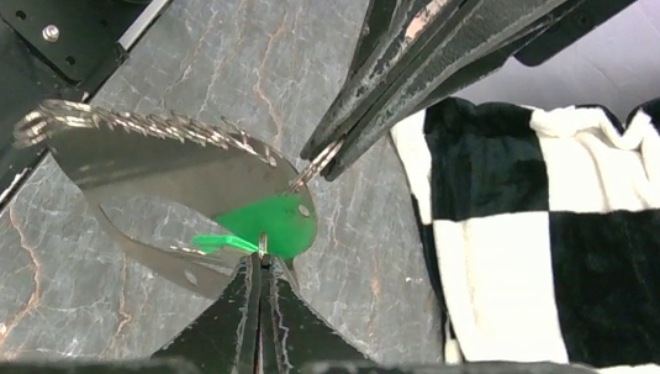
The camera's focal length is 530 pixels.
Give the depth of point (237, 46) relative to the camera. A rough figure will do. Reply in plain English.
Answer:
The distance from the camera to point (237, 46) comes out to 465mm.
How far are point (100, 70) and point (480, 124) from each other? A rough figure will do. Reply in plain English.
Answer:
The distance from point (100, 70) to point (480, 124) is 431mm.
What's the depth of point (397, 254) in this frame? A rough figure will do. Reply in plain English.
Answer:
Measured from the camera, point (397, 254) is 595mm away.
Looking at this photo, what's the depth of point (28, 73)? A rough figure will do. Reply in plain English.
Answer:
In this image, the depth of point (28, 73) is roughly 329mm.
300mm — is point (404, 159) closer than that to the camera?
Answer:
No
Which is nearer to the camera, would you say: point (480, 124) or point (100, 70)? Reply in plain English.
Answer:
Between point (480, 124) and point (100, 70), the one closer to the camera is point (100, 70).
